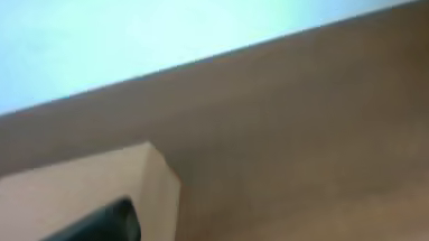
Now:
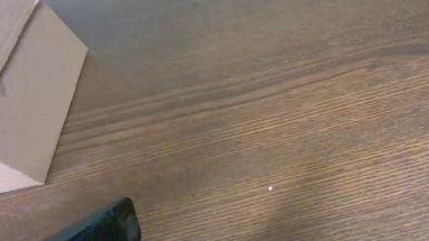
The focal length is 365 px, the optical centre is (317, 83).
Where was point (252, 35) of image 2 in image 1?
[287, 175]
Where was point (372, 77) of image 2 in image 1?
[360, 207]
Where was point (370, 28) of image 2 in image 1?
[359, 172]
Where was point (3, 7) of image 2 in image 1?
[152, 172]
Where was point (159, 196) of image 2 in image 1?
out of view
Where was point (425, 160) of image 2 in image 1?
out of view
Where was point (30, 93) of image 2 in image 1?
[162, 221]
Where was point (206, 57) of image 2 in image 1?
[259, 191]
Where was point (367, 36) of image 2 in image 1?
[357, 178]
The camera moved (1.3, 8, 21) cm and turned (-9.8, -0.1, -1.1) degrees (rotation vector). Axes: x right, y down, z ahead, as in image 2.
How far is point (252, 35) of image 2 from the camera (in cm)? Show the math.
In image 1: (287, 175)
Lens distortion: small
With the camera's turn undone = (287, 175) rotated by (9.8, 0.1, 1.1) degrees = (287, 110)
Parallax in y = 110 − 35 = 75 px
Pixels from centre = 110 − 83 = 27 px
Depth = (focal length × move down − pixels from centre × move ahead) / parallax = (365 × 8 − 27 × 21) / 75 = (2920 − 567) / 75 = 2353 / 75 = 31.4 cm
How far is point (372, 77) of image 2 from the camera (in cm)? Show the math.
In image 1: (360, 207)
Lens distortion: small
With the camera's turn undone = (360, 207) rotated by (9.8, 0.1, 1.1) degrees = (357, 141)
Parallax in y = 141 − 77 = 64 px
Pixels from centre = 141 − 83 = 58 px
Depth = (focal length × move down − pixels from centre × move ahead) / parallax = (365 × 8 − 58 × 21) / 64 = (2920 − 1218) / 64 = 1702 / 64 = 26.6 cm
